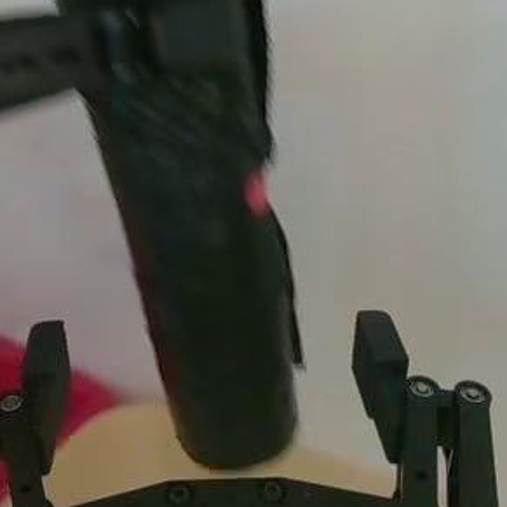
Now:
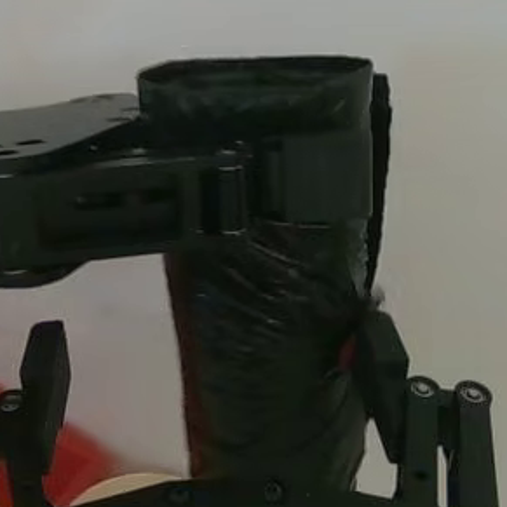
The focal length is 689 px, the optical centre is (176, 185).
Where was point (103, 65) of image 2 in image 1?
hidden
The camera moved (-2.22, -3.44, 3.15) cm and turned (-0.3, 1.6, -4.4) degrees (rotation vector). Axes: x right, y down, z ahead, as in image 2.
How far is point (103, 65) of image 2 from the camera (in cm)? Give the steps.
Match in image 1: hidden, so can't triangulate
Depth by eye ≈ 35.2 cm
